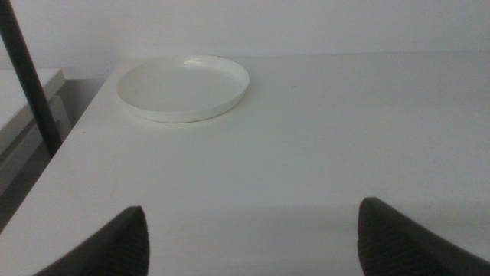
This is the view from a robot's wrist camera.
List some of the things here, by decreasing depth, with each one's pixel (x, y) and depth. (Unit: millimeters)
white round plate: [194, 88]; 517 mm
white drawer unit: [20, 136]; 464 mm
black pole: [21, 61]; 379 mm

